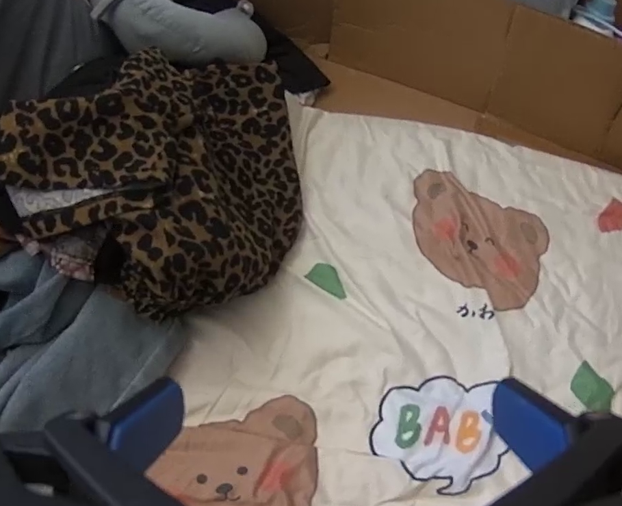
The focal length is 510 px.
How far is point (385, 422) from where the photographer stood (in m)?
0.55

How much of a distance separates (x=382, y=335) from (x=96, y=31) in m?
0.59

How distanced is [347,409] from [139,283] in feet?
0.89

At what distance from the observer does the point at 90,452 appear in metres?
0.08

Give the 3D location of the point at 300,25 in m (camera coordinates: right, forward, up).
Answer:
(-0.025, 0.892, 0.432)

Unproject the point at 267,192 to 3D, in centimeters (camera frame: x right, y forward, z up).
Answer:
(-5.7, 65.6, 8.0)

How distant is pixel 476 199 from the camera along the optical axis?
724 mm

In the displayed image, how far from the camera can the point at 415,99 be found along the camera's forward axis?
879 mm

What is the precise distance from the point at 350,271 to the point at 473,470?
293 mm

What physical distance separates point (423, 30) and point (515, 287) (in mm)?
470

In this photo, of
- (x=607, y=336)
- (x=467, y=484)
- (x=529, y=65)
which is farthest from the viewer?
(x=529, y=65)

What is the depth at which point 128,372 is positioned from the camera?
506 mm

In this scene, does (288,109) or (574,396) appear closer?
(574,396)

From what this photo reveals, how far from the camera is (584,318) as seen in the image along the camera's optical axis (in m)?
0.62

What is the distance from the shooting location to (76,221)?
0.44m

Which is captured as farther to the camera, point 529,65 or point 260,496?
point 529,65

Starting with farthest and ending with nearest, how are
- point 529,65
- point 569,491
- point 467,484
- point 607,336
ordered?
point 529,65, point 607,336, point 467,484, point 569,491

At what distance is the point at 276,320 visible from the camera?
2.017 feet

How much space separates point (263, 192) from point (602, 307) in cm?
50.1

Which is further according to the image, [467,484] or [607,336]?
[607,336]

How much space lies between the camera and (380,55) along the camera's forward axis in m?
0.88

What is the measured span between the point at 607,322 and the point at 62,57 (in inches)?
33.28

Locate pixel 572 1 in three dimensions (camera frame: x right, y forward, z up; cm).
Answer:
(43.8, 69.9, 43.7)
